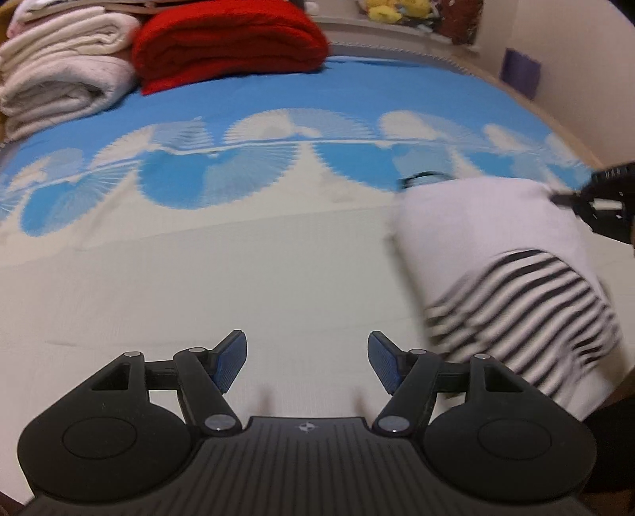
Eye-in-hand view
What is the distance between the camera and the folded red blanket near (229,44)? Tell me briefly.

62.8cm.

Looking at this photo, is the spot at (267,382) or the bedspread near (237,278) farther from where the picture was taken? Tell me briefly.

I think the bedspread near (237,278).

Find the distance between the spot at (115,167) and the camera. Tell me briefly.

It's 43.4cm away.

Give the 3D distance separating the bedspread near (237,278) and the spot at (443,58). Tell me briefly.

About 158.1cm.

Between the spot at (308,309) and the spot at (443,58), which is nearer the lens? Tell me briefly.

The spot at (308,309) is closest.

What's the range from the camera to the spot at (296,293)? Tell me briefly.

It's 29.1cm away.

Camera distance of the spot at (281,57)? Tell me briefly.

The depth is 70.7cm.

